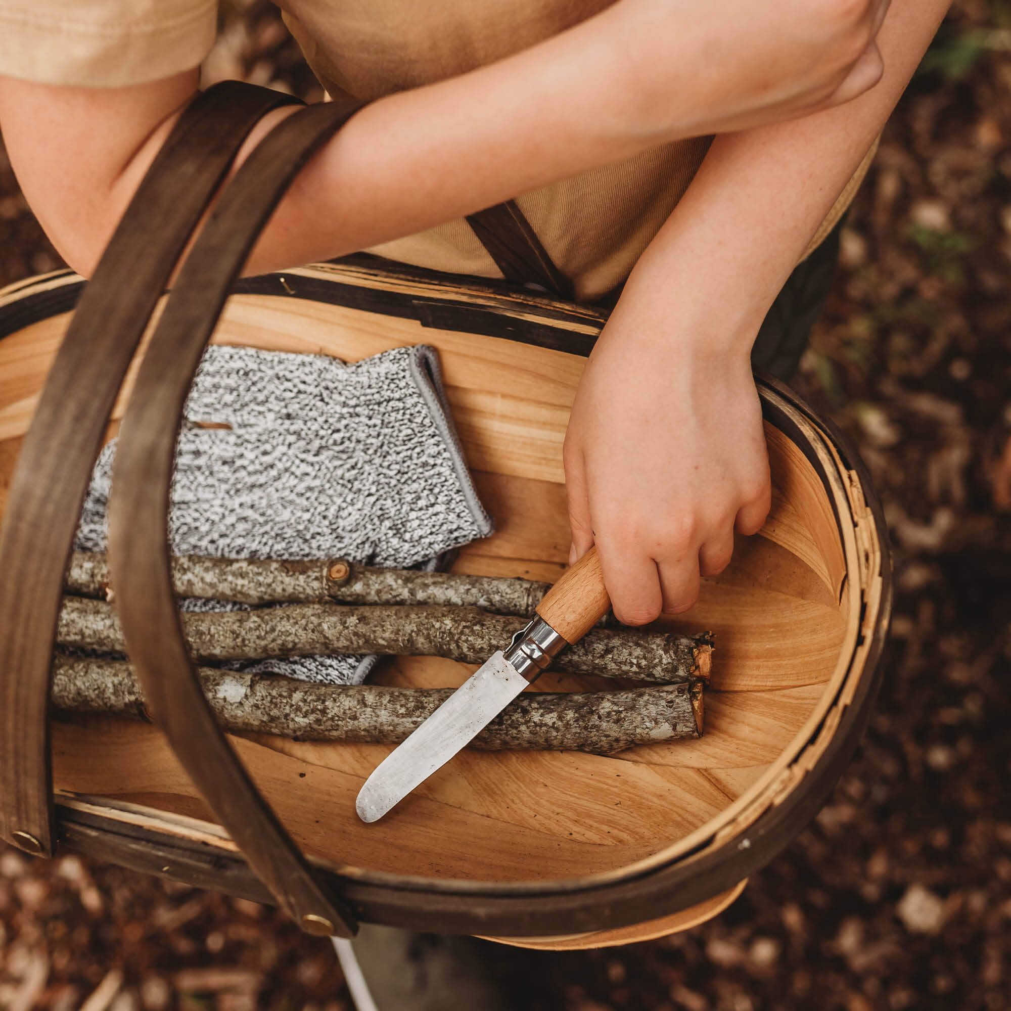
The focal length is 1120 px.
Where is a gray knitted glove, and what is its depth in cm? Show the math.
Position in the image: (313, 469)
Edges: (92, 481), (465, 463)
Span in the image = √((465 - 92)² + (481 - 463)²) = 373 px
True span ≈ 16.2 cm
Distance from the camera = focal length · true span / span in the image = 1120 · 16.2 / 373 = 48.6 cm
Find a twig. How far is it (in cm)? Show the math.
Position in the image: (396, 707)
Edges: (52, 692), (699, 728)
Span in the image = √((699 - 52)² + (728 - 692)²) = 648 px
True span ≈ 25.3 cm
Distance from the camera = focal length · true span / span in the image = 1120 · 25.3 / 648 = 43.7 cm
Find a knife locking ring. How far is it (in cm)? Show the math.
Position in the image: (534, 648)
Edges: (517, 671), (550, 626)
Span in the image = √((550 - 517)² + (671 - 626)²) = 56 px
True span ≈ 2.1 cm
Distance from the camera = focal length · true span / span in the image = 1120 · 2.1 / 56 = 42.0 cm
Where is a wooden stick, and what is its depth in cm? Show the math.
Position in the image: (395, 637)
Edges: (61, 622), (708, 652)
Span in the image = √((708 - 61)² + (652 - 622)²) = 648 px
True span ≈ 25.8 cm
Distance from the camera = focal length · true span / span in the image = 1120 · 25.8 / 648 = 44.6 cm
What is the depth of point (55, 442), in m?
0.322
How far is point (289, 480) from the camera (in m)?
0.488
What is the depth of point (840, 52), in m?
0.323
